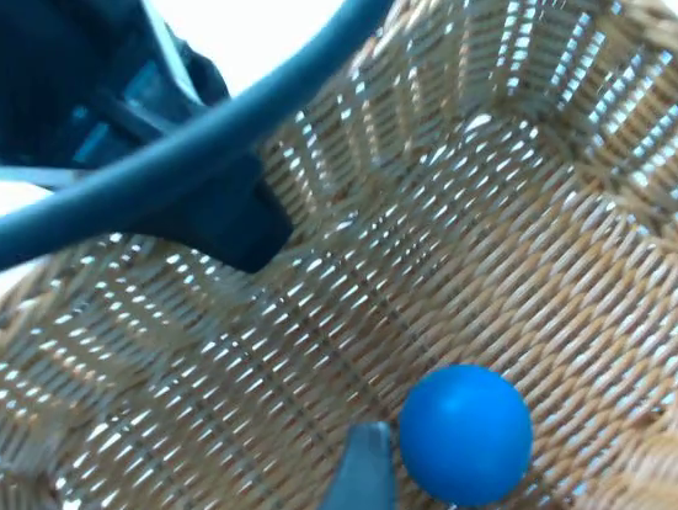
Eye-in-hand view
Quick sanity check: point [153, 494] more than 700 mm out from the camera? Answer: no
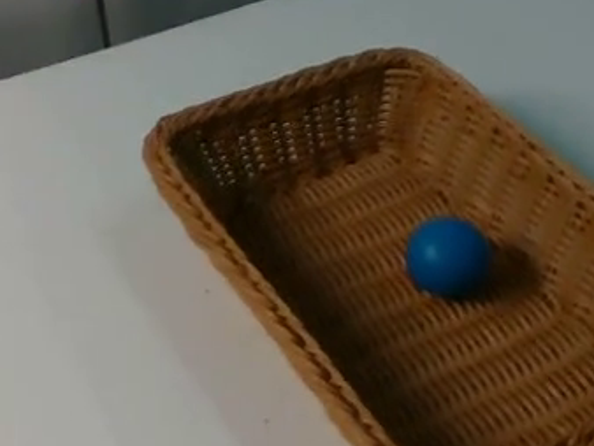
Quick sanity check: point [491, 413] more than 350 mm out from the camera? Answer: yes
